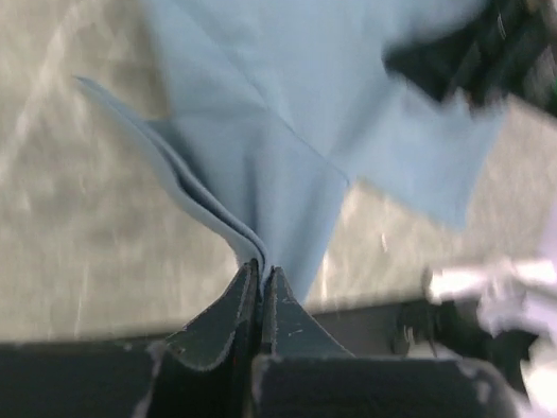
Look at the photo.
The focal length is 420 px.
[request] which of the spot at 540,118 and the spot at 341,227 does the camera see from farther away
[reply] the spot at 540,118
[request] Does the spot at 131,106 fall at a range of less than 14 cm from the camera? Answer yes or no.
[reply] no
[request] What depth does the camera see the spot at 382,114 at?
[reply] 40.5 cm
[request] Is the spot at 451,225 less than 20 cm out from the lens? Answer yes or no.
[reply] no
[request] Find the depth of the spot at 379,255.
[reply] 48.0 cm
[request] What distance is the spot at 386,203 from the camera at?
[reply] 45.9 cm
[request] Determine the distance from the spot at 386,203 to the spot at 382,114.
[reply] 10.3 cm
